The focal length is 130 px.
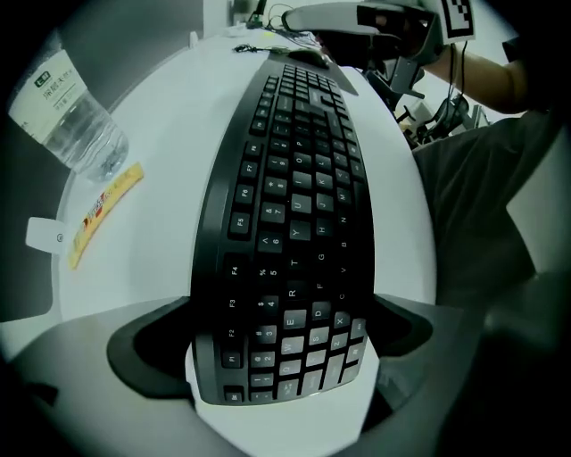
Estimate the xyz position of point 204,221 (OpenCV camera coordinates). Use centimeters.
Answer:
(-5.2, -0.5, 7.9)

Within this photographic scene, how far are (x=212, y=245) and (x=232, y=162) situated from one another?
0.216 feet

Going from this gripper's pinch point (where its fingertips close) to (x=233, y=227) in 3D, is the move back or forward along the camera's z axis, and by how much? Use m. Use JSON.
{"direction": "back", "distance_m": 0.026}

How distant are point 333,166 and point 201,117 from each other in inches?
5.82

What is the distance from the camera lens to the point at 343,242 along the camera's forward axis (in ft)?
0.359

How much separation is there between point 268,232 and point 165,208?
0.274ft

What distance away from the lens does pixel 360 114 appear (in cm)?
18.8

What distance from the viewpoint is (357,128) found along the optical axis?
0.554ft

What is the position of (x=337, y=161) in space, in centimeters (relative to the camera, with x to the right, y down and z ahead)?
(4.8, -6.3, 11.1)

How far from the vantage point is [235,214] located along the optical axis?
86 mm

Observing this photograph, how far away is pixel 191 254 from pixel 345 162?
15.2 cm

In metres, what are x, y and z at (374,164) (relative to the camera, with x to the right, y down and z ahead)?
(0.125, -0.091, 0.158)

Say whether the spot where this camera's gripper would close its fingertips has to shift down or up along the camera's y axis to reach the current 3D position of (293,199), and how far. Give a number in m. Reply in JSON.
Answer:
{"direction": "up", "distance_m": 0.077}

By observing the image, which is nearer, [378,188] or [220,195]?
[220,195]

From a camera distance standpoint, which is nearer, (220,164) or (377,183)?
(220,164)

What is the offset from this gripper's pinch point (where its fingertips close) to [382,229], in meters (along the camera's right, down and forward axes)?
(0.104, -0.053, 0.026)

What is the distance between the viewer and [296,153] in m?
0.099

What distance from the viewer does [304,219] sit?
0.331ft

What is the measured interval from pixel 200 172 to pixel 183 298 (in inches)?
3.78

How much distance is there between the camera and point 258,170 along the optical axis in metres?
0.097

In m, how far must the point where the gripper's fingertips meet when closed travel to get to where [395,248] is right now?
0.135

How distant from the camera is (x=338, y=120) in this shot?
0.129 m

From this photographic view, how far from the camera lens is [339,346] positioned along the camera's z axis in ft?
0.293

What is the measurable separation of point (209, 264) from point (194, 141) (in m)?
0.114

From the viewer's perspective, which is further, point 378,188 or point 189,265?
point 378,188
